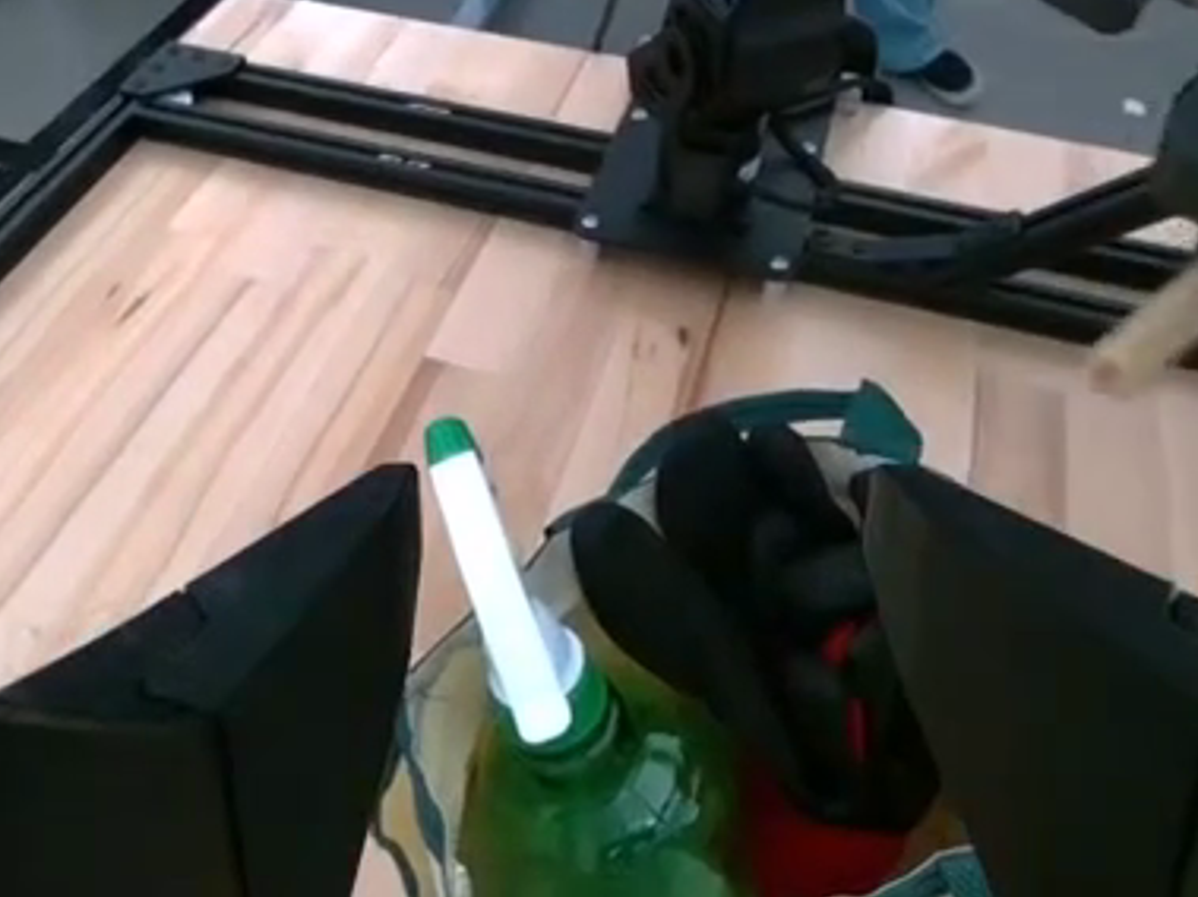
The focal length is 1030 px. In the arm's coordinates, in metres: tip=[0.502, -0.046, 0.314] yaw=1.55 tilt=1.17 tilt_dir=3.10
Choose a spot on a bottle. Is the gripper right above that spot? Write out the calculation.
Bottle: pixel (595, 822)
Spot straight below the gripper: below the image
Gap right in the image ≈ 0.009 m
Gap up in the image ≈ 0.050 m
Image right, in the arm's axes = (cos(yaw), sin(yaw)) = (cos(1.55), sin(1.55)) = (0.021, 1.000)
Image up, in the arm's axes = (-sin(yaw), cos(yaw)) = (-1.000, 0.021)
Move = gap right × image right + gap up × image up = 0.009 × (0.021, 1.000) + 0.050 × (-1.000, 0.021) = (-0.050, 0.010) m
Goal = tip + move = (0.502, -0.046) + (-0.050, 0.010) = (0.452, -0.036) m
Length of the move = √((-0.050)² + 0.010²) = 0.051 m
Lined up (within 0.02 m)? 0.051 ≥ 0.02, so no
